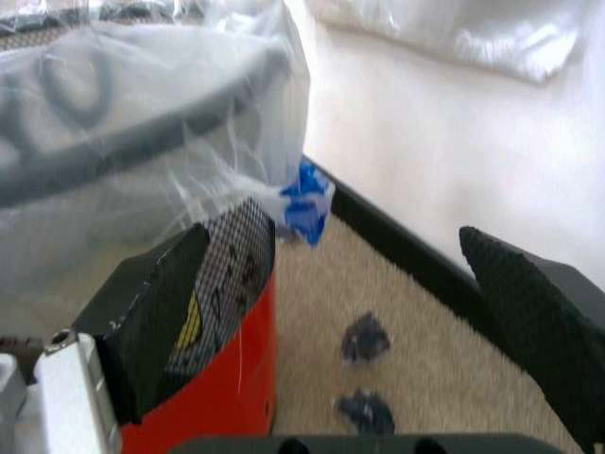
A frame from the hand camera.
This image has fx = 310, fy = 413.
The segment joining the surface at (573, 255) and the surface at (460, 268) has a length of 0.107 meters.
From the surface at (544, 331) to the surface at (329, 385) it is 0.276 meters.
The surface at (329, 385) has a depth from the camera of 0.333 meters.
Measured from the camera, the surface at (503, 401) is 0.313 meters away.
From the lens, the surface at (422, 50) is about 0.319 meters away.
